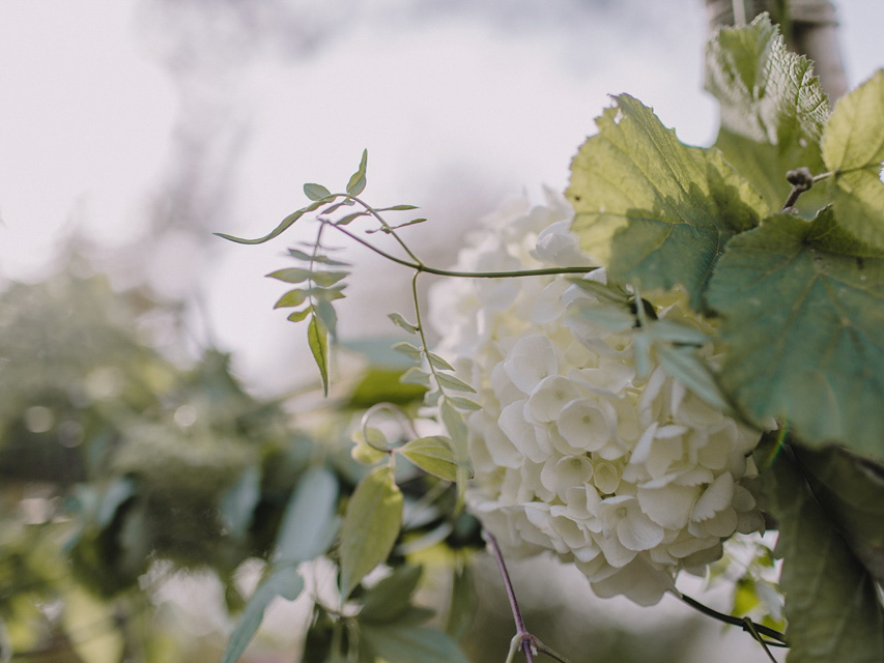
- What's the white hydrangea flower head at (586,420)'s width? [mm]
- Roughly 160 mm.
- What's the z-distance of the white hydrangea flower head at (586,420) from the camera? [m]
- Estimated at 0.292 m.
